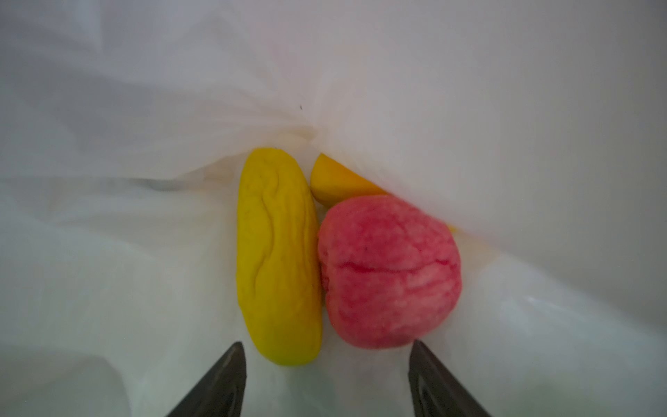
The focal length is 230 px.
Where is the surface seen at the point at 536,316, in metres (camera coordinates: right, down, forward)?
(0.116, 0.049, 0.129)

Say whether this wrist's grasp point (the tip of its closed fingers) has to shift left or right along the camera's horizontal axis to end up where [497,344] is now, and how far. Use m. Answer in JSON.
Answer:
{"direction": "right", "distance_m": 0.093}

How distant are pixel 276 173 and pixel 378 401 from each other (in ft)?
0.423

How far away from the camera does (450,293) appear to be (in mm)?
108

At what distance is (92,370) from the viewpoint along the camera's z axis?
0.473ft

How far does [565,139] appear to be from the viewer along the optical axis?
177mm

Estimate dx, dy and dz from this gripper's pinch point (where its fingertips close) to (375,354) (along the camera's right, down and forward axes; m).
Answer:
(0.028, 0.019, 0.036)

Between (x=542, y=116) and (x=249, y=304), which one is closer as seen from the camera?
(x=249, y=304)

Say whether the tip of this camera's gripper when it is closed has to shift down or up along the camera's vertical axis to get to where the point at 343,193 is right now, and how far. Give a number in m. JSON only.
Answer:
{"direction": "up", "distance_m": 0.065}

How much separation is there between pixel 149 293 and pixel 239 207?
91 mm

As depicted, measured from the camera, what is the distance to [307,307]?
120 millimetres

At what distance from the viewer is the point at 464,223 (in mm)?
156

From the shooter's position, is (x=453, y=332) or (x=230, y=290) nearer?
(x=453, y=332)

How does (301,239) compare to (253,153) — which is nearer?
(301,239)

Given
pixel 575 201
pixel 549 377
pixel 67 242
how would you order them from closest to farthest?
pixel 549 377
pixel 575 201
pixel 67 242

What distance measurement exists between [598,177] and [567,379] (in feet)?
0.425

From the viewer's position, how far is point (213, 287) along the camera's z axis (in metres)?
0.158

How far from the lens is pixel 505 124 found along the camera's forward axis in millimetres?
190

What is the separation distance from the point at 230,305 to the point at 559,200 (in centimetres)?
22.8

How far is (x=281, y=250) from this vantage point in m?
0.124

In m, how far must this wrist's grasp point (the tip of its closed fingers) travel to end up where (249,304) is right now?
0.049

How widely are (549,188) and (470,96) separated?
100 mm

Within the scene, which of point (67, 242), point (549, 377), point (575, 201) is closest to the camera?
point (549, 377)

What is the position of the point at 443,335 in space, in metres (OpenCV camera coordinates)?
(0.065, 0.060, 0.130)

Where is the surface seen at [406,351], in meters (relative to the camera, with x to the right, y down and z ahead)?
(0.044, 0.068, 0.129)

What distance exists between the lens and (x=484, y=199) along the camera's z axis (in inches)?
6.40

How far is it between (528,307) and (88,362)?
0.267m
